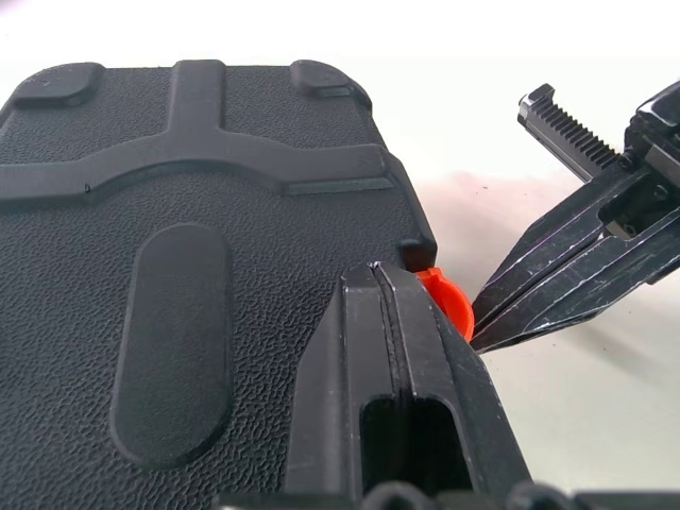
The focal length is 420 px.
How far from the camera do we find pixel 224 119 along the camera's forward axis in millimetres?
143

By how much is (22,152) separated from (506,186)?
0.655 feet

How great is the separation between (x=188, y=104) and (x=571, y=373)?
0.166 metres

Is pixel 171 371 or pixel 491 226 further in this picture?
pixel 491 226

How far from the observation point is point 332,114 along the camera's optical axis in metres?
0.151

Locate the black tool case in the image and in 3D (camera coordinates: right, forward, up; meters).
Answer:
(159, 214), at (-0.049, 0.115, 0.012)

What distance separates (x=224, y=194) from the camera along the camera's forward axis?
0.123 meters

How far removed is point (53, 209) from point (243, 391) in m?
0.078

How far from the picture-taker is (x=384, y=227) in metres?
0.114

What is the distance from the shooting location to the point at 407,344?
2.52 inches

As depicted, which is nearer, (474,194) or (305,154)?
(305,154)

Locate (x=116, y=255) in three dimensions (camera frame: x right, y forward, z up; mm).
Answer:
(-53, 100, 1)

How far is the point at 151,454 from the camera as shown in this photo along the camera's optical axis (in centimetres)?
7.9

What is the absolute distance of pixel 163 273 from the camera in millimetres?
100

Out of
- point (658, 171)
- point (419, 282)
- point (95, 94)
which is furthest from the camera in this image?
point (95, 94)

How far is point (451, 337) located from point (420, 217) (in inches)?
2.30

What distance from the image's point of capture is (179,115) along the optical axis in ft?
0.461

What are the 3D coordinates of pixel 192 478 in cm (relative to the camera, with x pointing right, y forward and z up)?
(-2.6, 7.6, -4.0)
